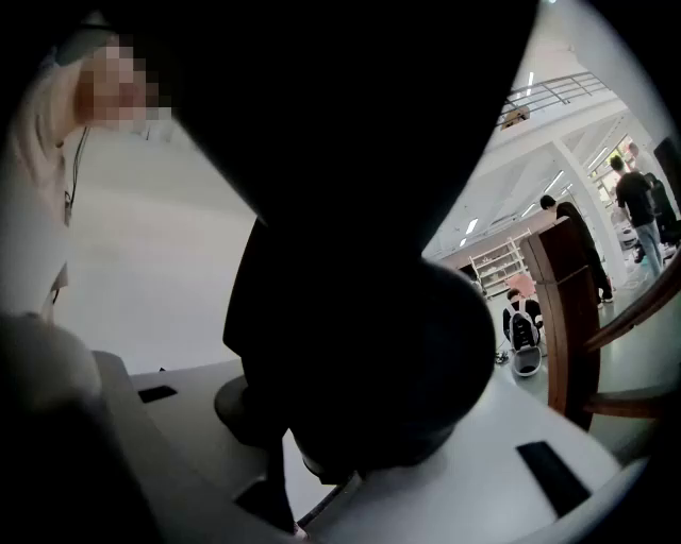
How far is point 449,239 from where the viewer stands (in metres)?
4.902

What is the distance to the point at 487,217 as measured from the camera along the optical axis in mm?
3898
